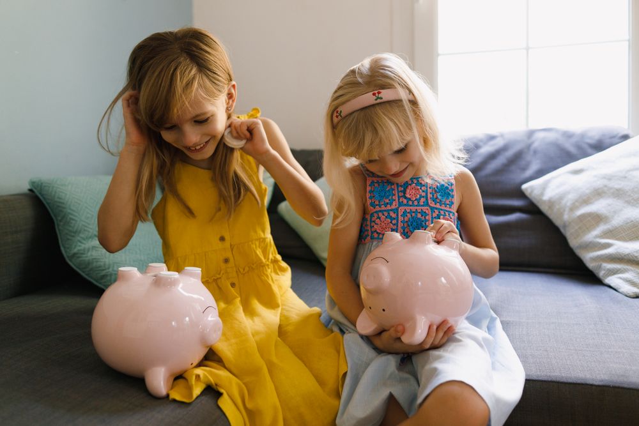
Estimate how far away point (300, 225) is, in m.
1.950
